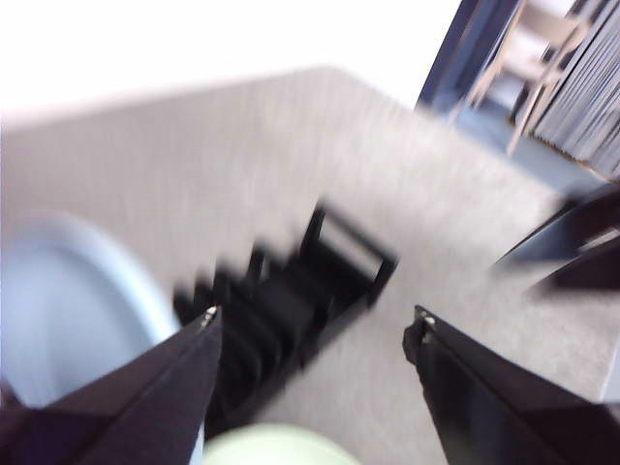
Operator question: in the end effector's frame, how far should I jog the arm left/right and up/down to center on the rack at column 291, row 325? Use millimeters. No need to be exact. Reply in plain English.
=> Move 25 millimetres to the left and 150 millimetres down.
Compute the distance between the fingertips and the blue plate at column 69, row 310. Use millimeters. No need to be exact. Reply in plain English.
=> Approximately 251 millimetres.
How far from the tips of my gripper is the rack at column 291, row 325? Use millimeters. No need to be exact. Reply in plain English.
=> roughly 286 millimetres
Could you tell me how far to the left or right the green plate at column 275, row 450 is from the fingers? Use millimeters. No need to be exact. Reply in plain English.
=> Estimate: 36 millimetres to the left.
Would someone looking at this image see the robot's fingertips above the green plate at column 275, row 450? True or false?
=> True.
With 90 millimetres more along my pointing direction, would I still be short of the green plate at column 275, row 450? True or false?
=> true
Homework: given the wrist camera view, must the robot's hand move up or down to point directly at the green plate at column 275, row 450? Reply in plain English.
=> Looks like down.
